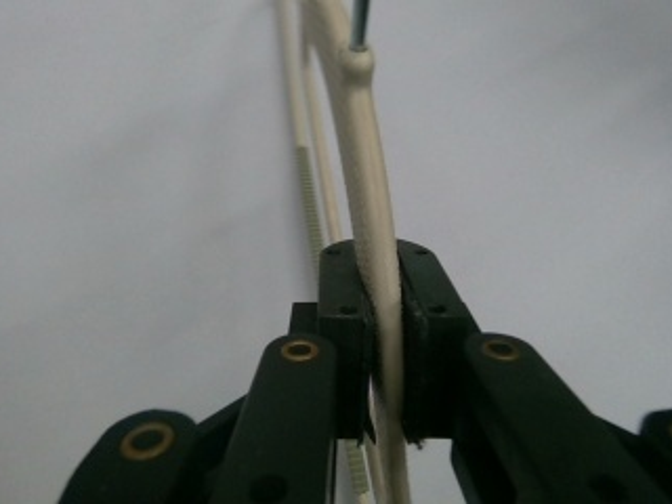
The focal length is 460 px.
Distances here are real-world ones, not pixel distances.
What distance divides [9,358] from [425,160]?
20.6 cm

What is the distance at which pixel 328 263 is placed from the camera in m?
0.099

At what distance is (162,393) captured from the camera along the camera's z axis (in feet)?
0.561

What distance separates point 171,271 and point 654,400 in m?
0.222

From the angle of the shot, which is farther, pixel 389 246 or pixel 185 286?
pixel 185 286

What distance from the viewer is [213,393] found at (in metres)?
0.174

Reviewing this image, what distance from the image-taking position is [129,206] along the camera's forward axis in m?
0.201

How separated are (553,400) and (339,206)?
6.54 inches

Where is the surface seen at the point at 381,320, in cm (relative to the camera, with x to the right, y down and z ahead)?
(0.8, 1.3, 8.5)

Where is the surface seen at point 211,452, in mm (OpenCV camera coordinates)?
(-17, 28, 63)

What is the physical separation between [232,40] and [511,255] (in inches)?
7.53

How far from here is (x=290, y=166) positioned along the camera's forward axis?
226mm

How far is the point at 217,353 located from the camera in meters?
0.181

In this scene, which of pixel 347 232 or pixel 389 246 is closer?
pixel 389 246

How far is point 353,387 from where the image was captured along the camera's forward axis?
7.9 centimetres

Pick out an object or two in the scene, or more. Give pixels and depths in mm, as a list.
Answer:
- cream bar [364,158]: 85 mm

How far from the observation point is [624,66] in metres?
0.309

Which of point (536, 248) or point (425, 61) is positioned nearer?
point (536, 248)
